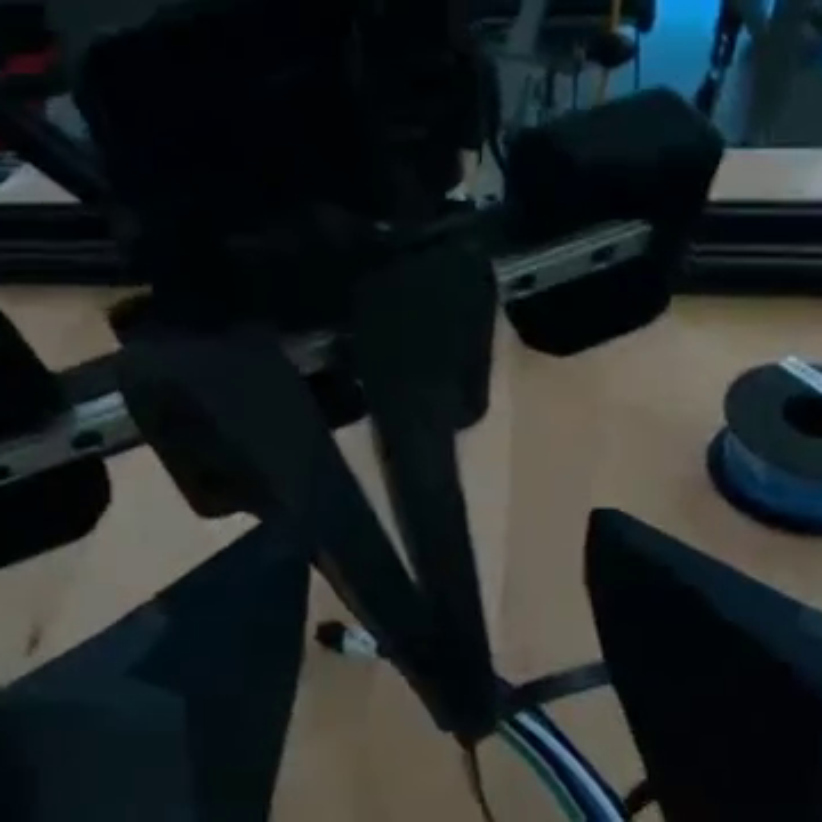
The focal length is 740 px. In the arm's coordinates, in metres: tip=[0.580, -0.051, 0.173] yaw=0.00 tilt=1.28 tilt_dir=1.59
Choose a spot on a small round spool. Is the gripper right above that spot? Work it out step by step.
Small round spool: at (800, 460)
Where the gripper would land: (452, 682)
Error right in the image ≈ 0.141 m
Error up in the image ≈ 0.134 m
Image right, in the arm's axes = (cos(yaw), sin(yaw)) = (cos(0.00), sin(0.00)) = (1.000, 0.000)
Image up, in the arm's axes = (-sin(yaw), cos(yaw)) = (0.000, 1.000)
Move = error right × image right + error up × image up = 0.141 × (1.000, 0.000) + 0.134 × (0.000, 1.000) = (0.141, 0.134) m
New position = tip + move = (0.580, -0.051) + (0.141, 0.134) = (0.721, 0.083) m
Length of the move = √(0.141² + 0.134²) = 0.195 m
Lined up (within 0.02 m)? 0.195 ≥ 0.02, so no
